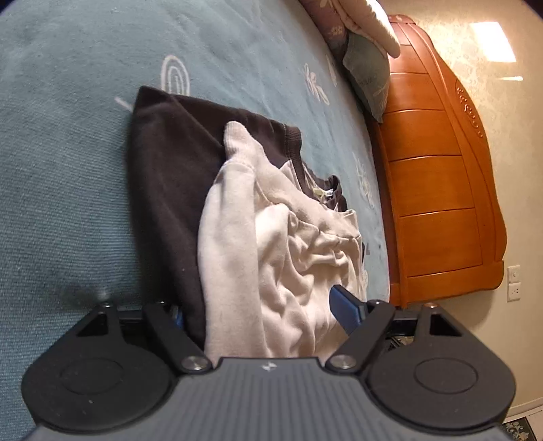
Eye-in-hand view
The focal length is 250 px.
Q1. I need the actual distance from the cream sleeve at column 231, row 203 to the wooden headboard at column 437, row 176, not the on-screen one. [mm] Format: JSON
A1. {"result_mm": 1139}

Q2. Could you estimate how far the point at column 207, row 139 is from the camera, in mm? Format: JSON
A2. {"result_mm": 150}

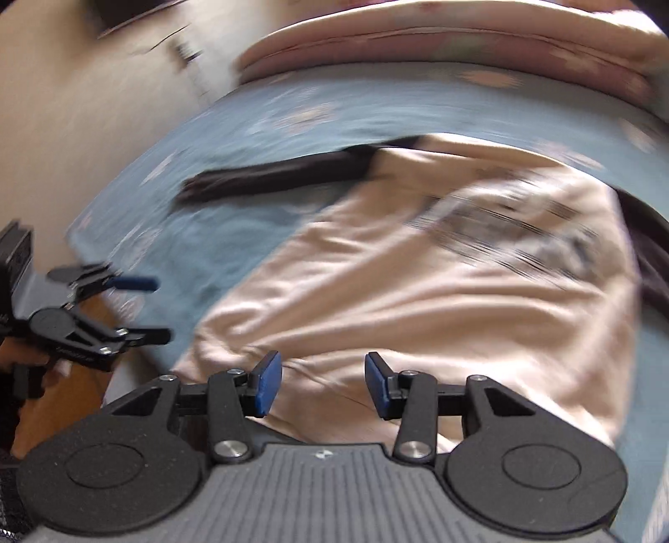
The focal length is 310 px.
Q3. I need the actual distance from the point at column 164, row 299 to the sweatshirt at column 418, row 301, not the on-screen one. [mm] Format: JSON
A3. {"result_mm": 355}

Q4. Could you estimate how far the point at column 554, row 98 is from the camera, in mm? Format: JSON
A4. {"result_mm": 466}

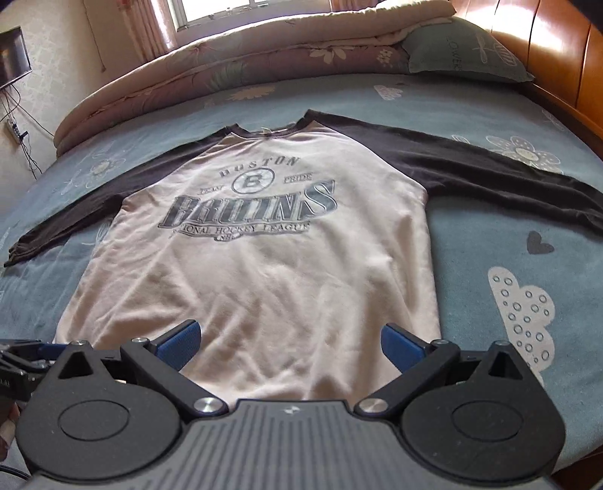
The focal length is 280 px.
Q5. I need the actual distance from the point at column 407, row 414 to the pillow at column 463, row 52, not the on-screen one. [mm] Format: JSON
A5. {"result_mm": 942}

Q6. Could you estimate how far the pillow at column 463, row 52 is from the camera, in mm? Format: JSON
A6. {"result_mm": 540}

